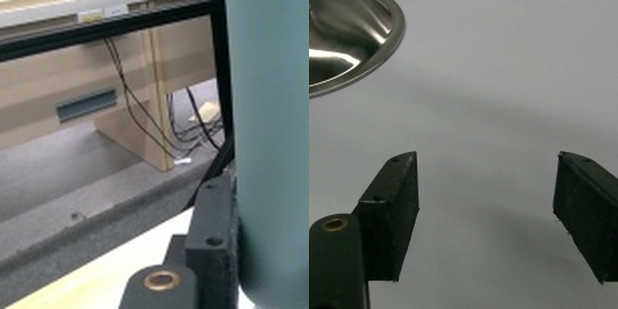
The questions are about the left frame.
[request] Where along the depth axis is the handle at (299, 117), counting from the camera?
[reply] 7.0 cm
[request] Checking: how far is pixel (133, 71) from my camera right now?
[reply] 159.8 cm
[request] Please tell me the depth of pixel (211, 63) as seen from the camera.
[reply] 175.9 cm
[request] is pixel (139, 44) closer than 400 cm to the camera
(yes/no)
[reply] yes
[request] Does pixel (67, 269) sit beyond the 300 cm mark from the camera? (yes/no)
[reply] no
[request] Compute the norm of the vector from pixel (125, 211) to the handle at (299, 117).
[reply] 160.1 cm
